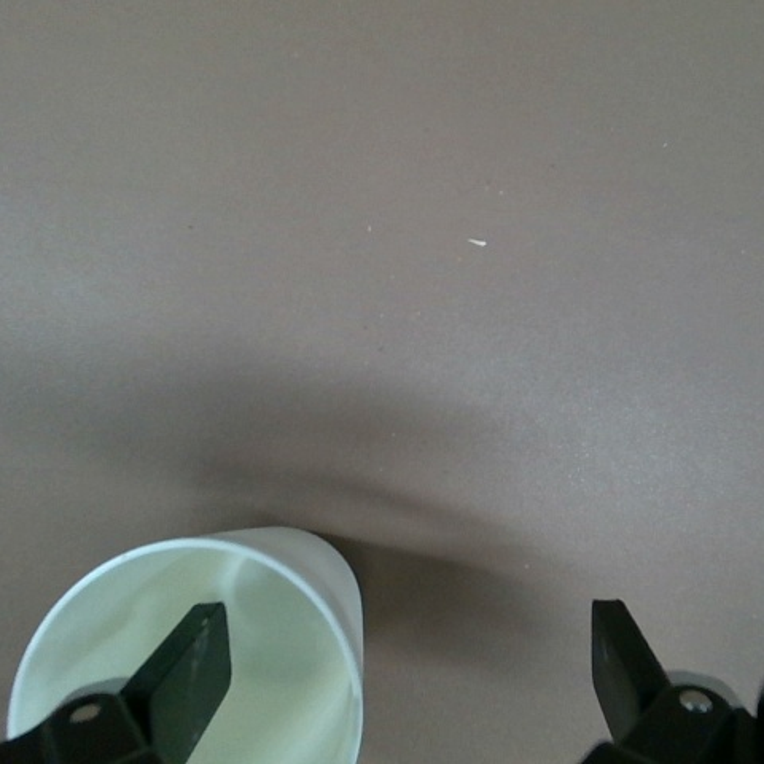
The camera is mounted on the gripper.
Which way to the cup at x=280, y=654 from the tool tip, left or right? left
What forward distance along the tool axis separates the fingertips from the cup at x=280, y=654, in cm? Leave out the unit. 4
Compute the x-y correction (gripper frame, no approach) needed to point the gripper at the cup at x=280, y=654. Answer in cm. left: 5, then down: 4
